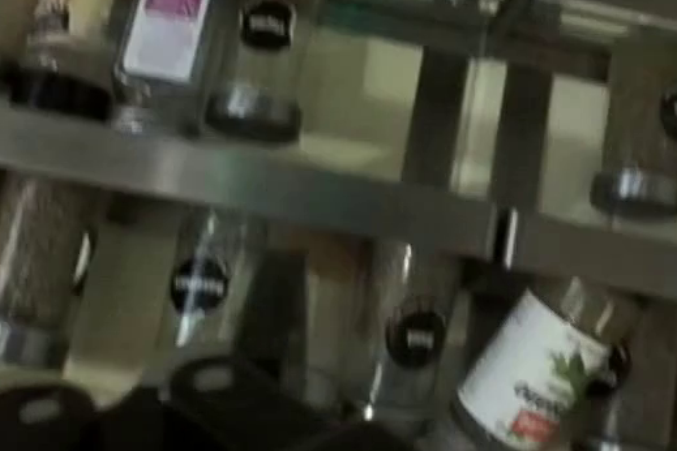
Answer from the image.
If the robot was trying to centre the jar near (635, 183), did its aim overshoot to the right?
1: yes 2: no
2: no
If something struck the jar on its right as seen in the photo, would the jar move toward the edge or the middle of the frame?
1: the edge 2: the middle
2: the middle
